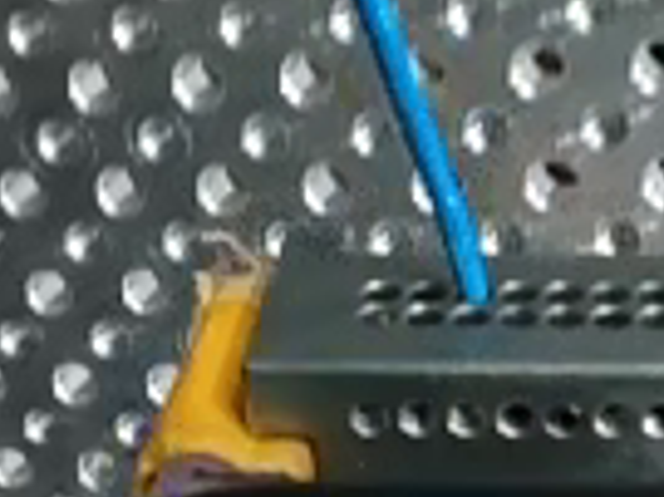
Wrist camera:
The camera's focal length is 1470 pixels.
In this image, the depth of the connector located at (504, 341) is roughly 11.9 cm.
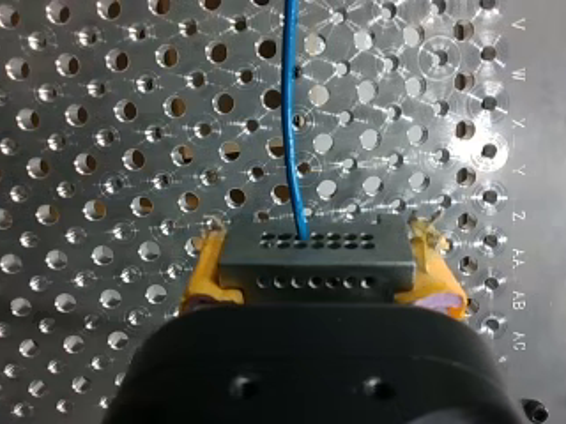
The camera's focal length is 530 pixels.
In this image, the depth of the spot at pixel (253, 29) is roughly 21.8 cm.
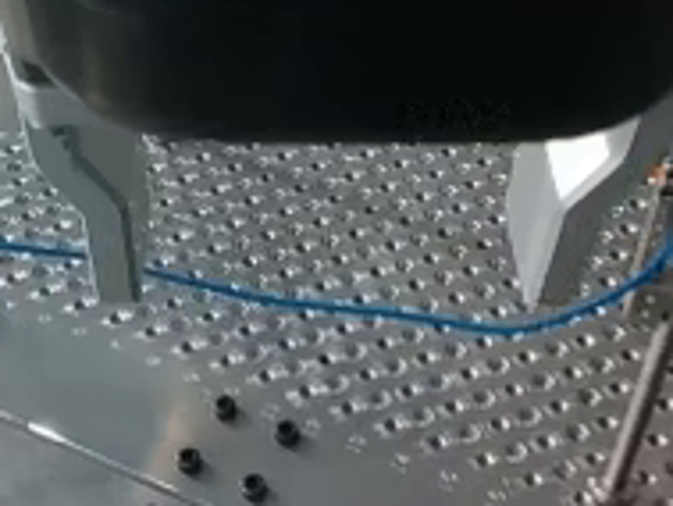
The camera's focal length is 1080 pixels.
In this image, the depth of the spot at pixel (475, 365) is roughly 49.2 cm.
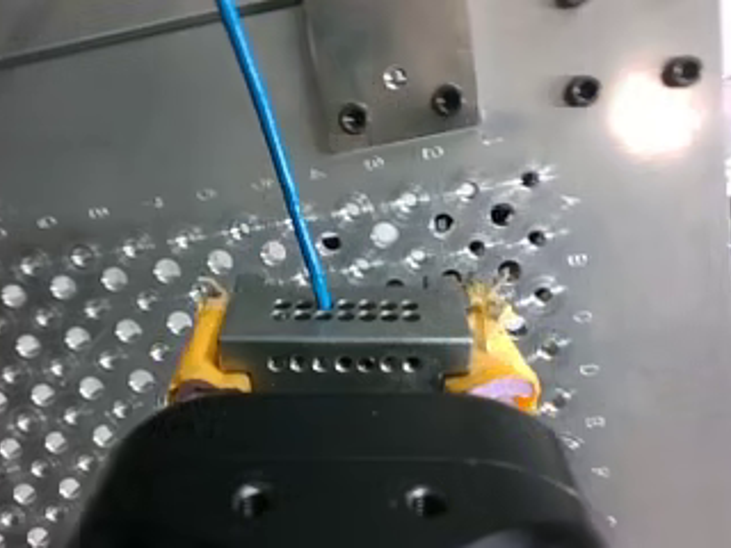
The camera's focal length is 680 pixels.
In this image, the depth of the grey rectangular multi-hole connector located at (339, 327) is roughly 11.9 cm.
